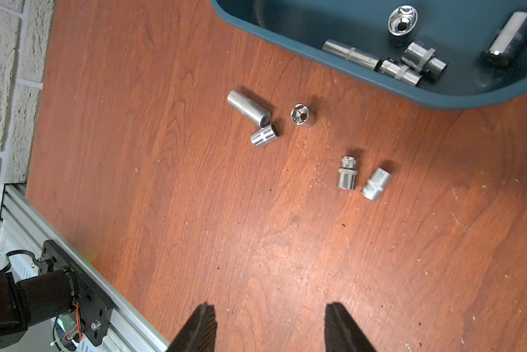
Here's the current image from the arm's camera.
the small socket located at (302, 114) target offset from the jaw tips (centimetres) = right by 2.3 / up by 3.2 / forward by 16.3
left or right from the fingertips to the short socket located at (377, 182) = right
end effector approach distance the short socket located at (377, 182) (centimetres) = 11.3
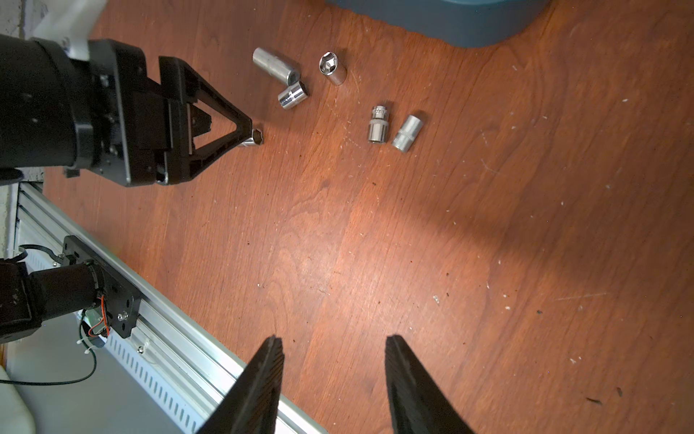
the small socket located at (379, 112) target offset from the jaw tips (centimetres) = right by 3.0 / up by 7.0 / forward by 13.7
